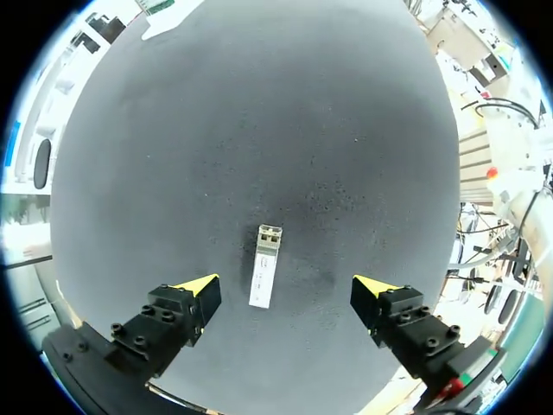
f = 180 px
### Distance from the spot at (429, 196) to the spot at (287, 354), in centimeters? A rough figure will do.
16 centimeters

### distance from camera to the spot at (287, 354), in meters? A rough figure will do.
0.11 meters

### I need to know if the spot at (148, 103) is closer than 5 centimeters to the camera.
No

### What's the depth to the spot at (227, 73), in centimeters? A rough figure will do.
11 centimeters

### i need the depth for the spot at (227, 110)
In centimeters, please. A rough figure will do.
11 centimeters

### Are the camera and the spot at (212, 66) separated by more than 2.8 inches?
Yes

